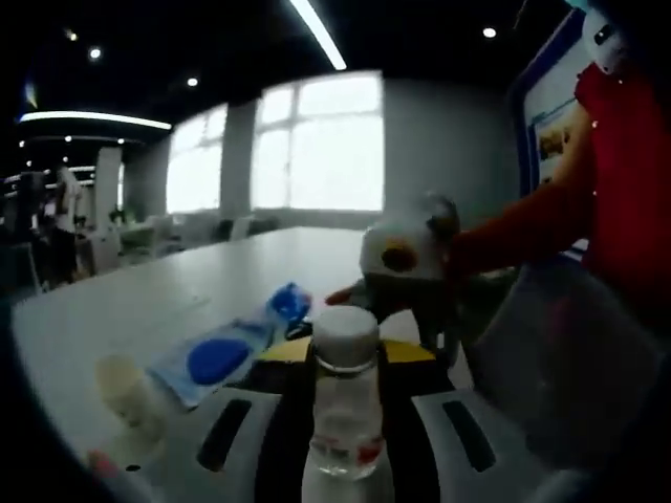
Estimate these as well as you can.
**Question:** Verify: the point at 195,90 has smaller depth from the camera than the point at 202,285. Format: JSON
**Answer:** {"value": false}

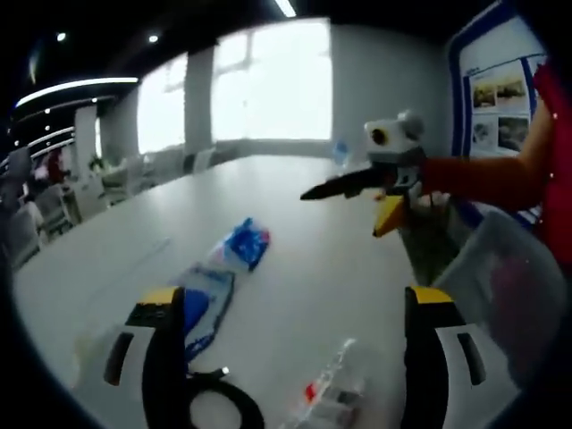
**Question:** Verify: the point at 377,78 has smaller depth from the camera than the point at 239,365. Format: JSON
**Answer:** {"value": false}

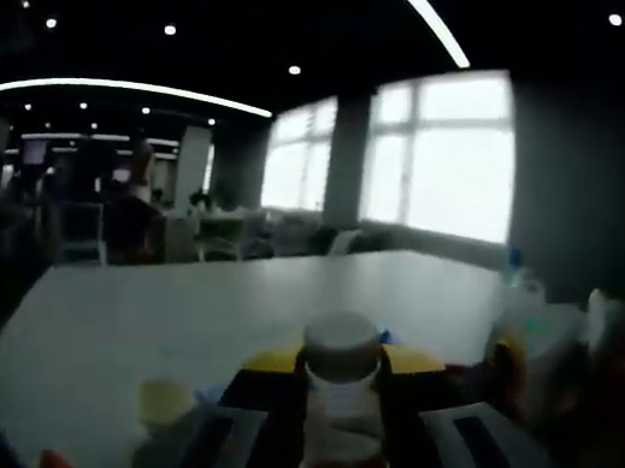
**Question:** Verify: the point at 164,344 has smaller depth from the camera than the point at 389,84. Format: JSON
**Answer:** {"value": true}

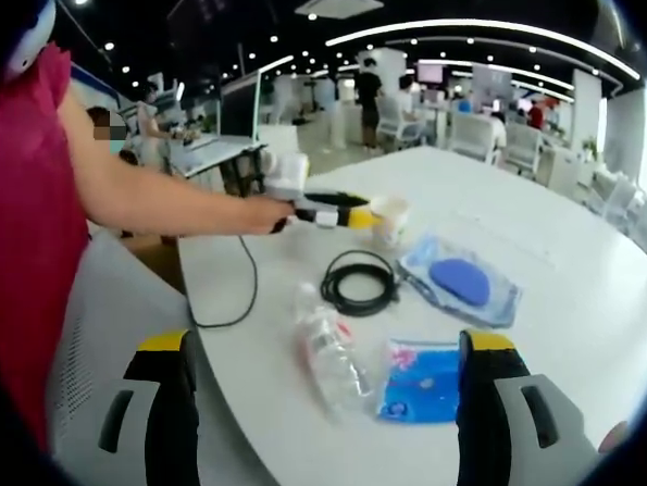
**Question:** Verify: the point at 361,271 has smaller depth from the camera than the point at 282,386. Format: JSON
**Answer:** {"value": false}

